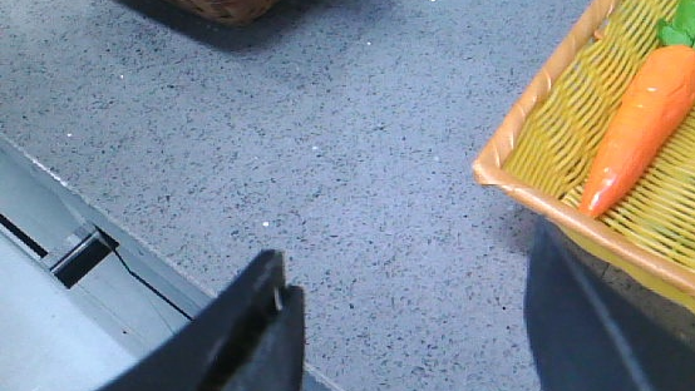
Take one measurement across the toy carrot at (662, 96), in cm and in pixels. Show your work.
Physical span ≈ 3.6 cm
Endpoints: (634, 80), (688, 111)
Apparent span = √((688 - 634)² + (111 - 80)²) = 62 px
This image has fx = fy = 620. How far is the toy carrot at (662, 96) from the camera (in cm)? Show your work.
Distance = focal length · physical span / apparent span = 620 · 3.6 / 62 = 36.0 cm
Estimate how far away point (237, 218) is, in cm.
37.1
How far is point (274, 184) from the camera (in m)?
0.387
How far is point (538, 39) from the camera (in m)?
0.471
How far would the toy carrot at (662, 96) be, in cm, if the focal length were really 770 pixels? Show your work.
Distance = focal length · physical span / apparent span = 770 · 3.6 / 62 = 44.7 cm
